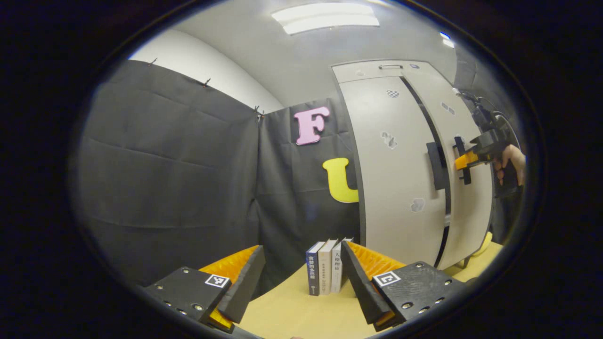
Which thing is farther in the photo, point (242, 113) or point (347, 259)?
point (242, 113)

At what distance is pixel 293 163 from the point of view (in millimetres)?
1164

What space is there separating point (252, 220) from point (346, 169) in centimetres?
81.7

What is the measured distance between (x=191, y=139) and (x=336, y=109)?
1.088m

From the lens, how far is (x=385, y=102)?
41.4 centimetres

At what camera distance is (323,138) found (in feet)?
3.684

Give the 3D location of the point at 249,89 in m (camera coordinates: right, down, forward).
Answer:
(-0.758, -1.390, 1.840)

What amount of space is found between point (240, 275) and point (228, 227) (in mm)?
913

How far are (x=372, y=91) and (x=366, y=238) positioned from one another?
577 mm

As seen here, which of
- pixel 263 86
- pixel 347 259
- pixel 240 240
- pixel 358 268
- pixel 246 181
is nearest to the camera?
pixel 358 268

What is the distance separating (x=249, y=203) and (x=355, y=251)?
1.065 metres

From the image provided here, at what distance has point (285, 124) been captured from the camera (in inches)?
49.92

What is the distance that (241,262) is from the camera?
100 millimetres

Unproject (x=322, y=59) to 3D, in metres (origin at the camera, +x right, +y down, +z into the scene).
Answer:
(0.344, -1.942, 1.675)

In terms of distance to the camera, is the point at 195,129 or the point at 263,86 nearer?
the point at 195,129

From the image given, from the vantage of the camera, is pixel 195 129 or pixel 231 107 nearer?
pixel 195 129

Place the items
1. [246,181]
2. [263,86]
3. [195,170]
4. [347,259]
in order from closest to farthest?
[347,259], [195,170], [246,181], [263,86]

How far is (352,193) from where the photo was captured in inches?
37.77

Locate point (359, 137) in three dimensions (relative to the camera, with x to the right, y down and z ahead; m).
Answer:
(0.188, -0.122, 0.443)

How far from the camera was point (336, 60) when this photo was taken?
64.98 inches

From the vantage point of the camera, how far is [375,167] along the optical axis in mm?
408

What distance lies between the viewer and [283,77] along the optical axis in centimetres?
214.3

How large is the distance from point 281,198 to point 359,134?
0.847m
